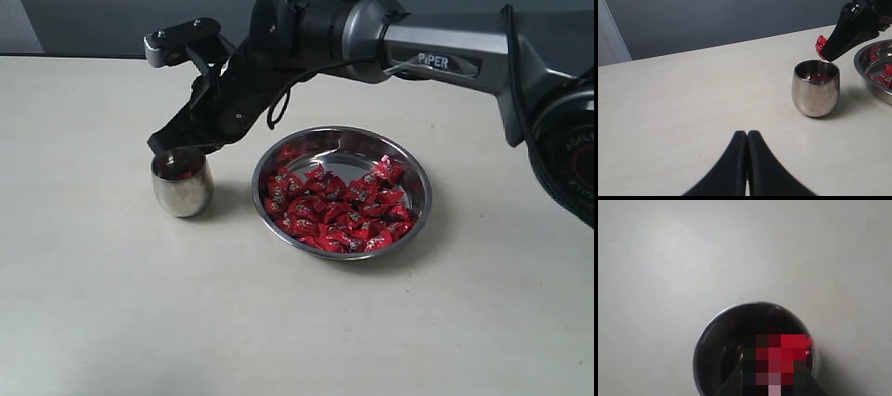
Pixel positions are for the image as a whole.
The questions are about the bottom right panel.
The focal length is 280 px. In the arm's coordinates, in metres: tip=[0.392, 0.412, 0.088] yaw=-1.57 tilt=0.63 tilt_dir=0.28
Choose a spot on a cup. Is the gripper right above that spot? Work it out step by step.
Cup: pixel (707, 354)
Spot straight below the gripper: (795, 381)
Error right in the image ≈ -0.046 m
Error up in the image ≈ 0.015 m
Image right, in the arm's axes = (cos(yaw), sin(yaw)) = (cos(-1.57), sin(-1.57)) = (0.001, -1.000)
Image up, in the arm's axes = (-sin(yaw), cos(yaw)) = (1.000, 0.001)
Move = error right × image right + error up × image up = -0.046 × (0.001, -1.000) + 0.015 × (1.000, 0.001) = (0.015, 0.046) m
Target = tip + move = (0.392, 0.412) + (0.015, 0.046) = (0.407, 0.458) m
Length of the move = √(0.015² + 0.046²) = 0.048 m
Lined up (within 0.02 m)? 0.048 ≥ 0.02, so no
